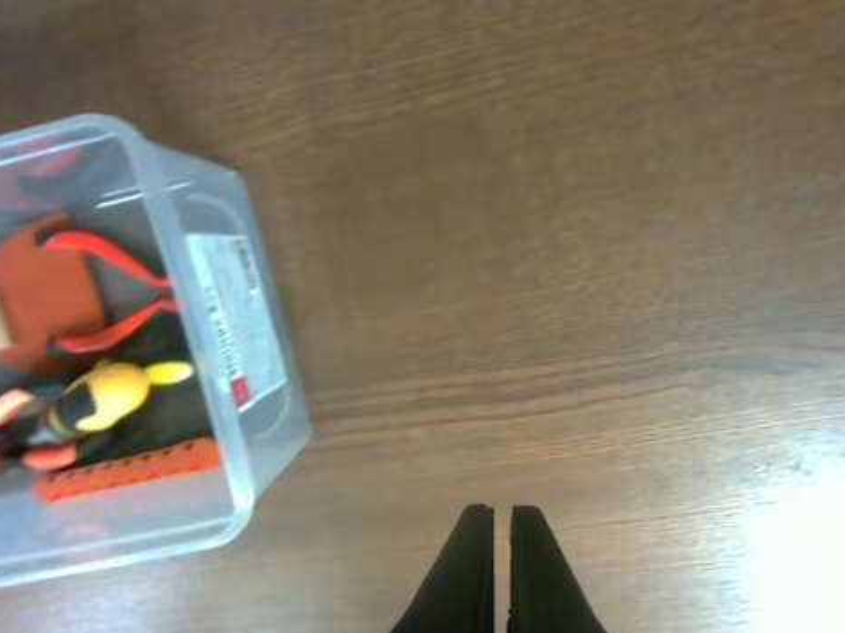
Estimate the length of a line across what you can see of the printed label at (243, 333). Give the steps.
True span ~ 7.9 cm
Opposite edges: (216, 236), (262, 396)
Apparent span = sqrt((262 - 216)**2 + (396 - 236)**2) = 166 px
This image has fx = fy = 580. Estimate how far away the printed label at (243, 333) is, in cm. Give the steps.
Depth = focal length * true span / apparent span = 580 * 7.9 / 166 = 27.6 cm
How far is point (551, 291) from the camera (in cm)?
32.3
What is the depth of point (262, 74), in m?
0.319
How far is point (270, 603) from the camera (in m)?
0.367
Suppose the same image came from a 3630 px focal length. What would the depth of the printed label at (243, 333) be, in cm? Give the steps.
Depth = focal length * true span / apparent span = 3630 * 7.9 / 166 = 172.8 cm
